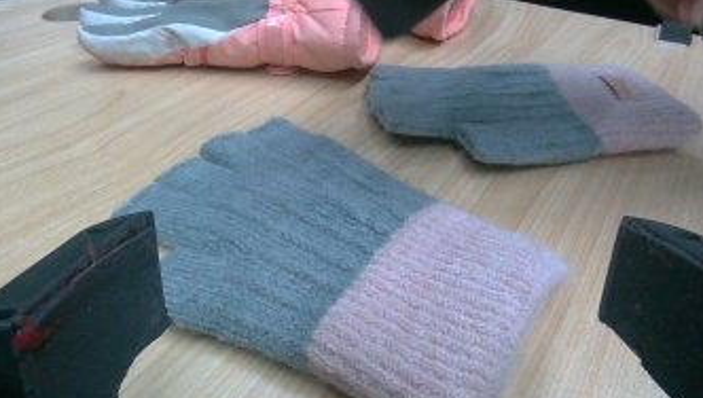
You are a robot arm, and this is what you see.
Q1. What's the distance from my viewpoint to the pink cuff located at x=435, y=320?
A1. 13.0cm

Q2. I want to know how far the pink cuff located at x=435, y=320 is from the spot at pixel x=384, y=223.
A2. 4.6cm

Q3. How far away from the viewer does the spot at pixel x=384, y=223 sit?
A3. 16.6cm

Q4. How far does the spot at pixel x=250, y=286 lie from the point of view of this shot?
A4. 14.7cm

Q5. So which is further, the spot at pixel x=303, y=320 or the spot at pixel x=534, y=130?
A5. The spot at pixel x=534, y=130

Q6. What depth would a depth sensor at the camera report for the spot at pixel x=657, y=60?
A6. 32.2cm

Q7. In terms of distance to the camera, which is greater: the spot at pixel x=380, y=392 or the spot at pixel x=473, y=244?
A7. The spot at pixel x=473, y=244

